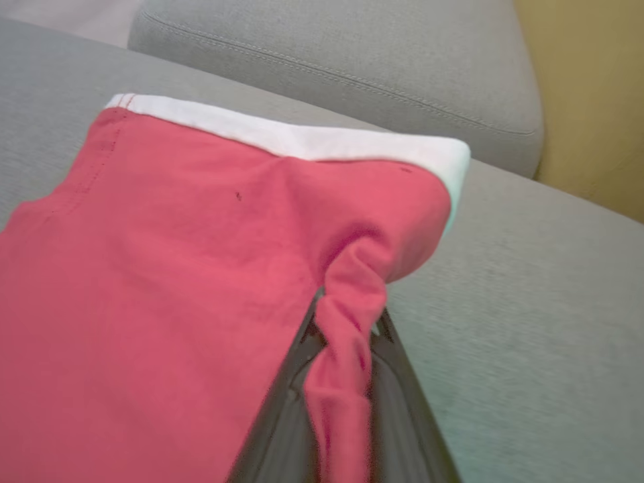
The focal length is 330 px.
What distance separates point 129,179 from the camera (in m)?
0.158

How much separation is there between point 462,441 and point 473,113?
0.382 meters

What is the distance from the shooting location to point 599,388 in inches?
6.56

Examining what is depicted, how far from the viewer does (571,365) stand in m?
0.172

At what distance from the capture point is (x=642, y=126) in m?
0.323

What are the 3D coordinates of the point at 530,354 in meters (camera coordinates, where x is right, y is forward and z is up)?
(0.115, 0.171, -0.062)

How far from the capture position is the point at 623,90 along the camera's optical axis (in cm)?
34.8

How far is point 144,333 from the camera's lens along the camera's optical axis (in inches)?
4.72

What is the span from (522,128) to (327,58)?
0.852ft

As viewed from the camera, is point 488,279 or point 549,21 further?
point 549,21

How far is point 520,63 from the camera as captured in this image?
510 mm

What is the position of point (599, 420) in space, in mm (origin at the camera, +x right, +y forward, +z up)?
(146, 155, -94)

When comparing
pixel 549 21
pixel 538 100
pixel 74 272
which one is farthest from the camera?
pixel 549 21

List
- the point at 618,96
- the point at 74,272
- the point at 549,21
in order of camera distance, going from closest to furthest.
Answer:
1. the point at 74,272
2. the point at 618,96
3. the point at 549,21

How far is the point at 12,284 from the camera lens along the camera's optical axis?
13.4cm

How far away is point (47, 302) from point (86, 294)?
0.050ft

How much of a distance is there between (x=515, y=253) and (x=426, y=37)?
0.364 m

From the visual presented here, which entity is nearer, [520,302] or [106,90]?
[520,302]

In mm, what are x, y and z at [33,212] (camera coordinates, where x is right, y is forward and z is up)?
(-131, 156, 13)

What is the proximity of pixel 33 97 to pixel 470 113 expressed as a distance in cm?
41.2

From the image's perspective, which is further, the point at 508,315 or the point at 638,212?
the point at 638,212

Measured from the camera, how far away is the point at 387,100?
39.8 cm

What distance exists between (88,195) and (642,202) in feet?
1.694
